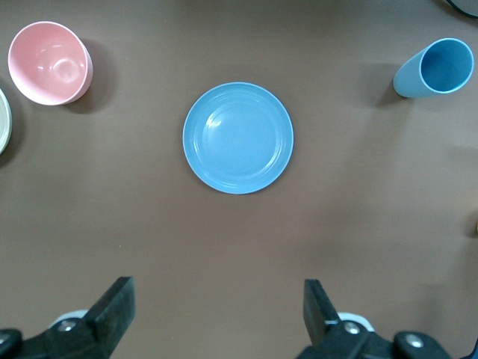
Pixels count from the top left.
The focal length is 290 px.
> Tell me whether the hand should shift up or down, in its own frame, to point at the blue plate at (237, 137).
Up.
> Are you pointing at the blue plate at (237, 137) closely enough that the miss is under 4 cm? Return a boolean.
False
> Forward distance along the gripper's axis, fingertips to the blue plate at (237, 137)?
38.9 cm.
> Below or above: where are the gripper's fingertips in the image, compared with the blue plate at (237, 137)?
Below.
